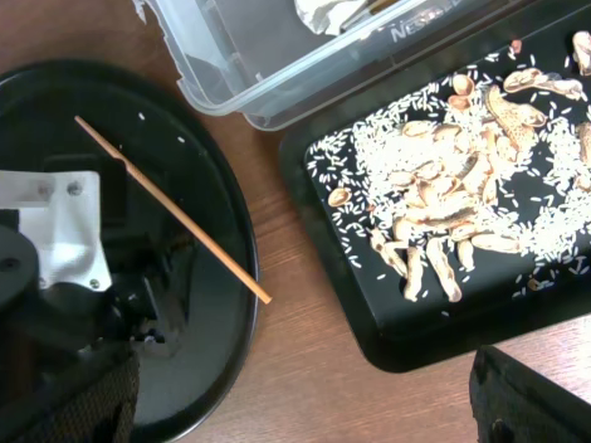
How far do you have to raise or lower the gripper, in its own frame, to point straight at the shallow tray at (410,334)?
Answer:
Shift 14.3 cm down.
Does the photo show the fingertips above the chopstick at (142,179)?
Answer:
Nope.
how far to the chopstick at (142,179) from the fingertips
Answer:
Roughly 29.4 cm.
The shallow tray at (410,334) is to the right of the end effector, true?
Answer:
Yep.
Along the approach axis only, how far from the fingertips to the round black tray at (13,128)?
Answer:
About 31.3 cm along the axis.
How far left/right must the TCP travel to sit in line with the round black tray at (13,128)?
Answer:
Something like 27.9 cm left.
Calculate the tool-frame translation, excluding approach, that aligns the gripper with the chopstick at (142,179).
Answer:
It's 13.7 cm left and 4.5 cm down in the gripper's frame.
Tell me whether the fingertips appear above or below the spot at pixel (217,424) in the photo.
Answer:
In the photo, the fingertips are above the spot at pixel (217,424).
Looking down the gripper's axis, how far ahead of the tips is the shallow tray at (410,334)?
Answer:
Roughly 17.7 cm ahead of the tips.
